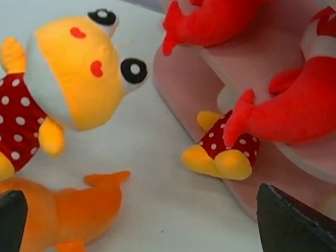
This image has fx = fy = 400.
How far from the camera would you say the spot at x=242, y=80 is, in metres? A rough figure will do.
0.45 m

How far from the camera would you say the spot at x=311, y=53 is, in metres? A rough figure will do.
0.41 m

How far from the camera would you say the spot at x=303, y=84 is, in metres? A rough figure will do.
0.38 m

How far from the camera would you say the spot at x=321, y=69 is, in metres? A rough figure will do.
0.38 m

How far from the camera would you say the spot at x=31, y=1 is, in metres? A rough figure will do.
0.76 m

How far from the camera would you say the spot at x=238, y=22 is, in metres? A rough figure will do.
0.44 m

